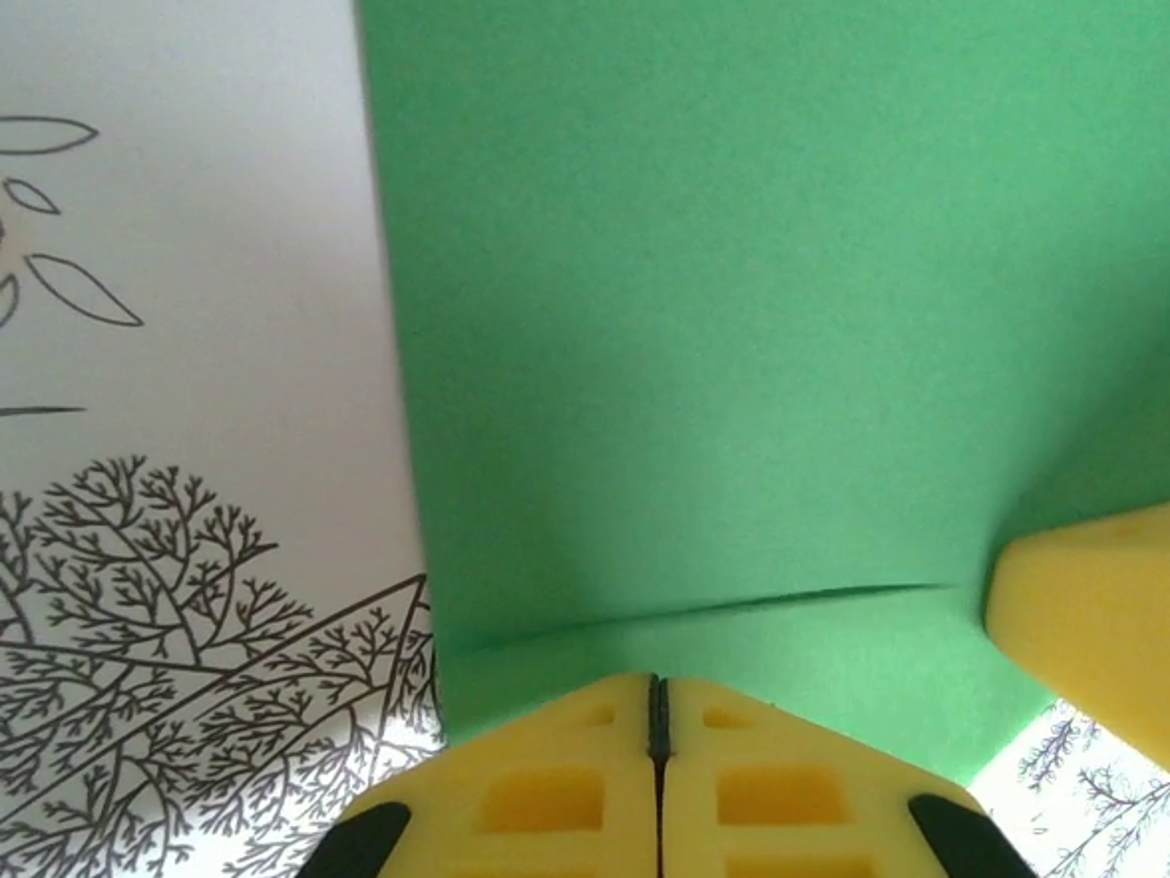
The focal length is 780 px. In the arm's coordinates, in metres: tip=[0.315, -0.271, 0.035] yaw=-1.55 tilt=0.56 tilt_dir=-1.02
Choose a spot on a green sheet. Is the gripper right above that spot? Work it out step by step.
Green sheet: at (788, 255)
Spot straight below the gripper: (597, 656)
Error right in the picture ≈ 0.031 m
Error up in the picture ≈ 0.054 m
Picture right, in the arm's axes = (cos(yaw), sin(yaw)) = (cos(-1.55), sin(-1.55)) = (0.021, -1.000)
Picture up, in the arm's axes = (-sin(yaw), cos(yaw)) = (1.000, 0.021)
Move = error right × picture right + error up × picture up = 0.031 × (0.021, -1.000) + 0.054 × (1.000, 0.021) = (0.055, -0.030) m
Target = tip + move = (0.315, -0.271) + (0.055, -0.030) = (0.370, -0.301) m
Length of the move = √(0.055² + (-0.030)²) = 0.063 m
Lined up (within 0.02 m)? 0.063 ≥ 0.02, so no
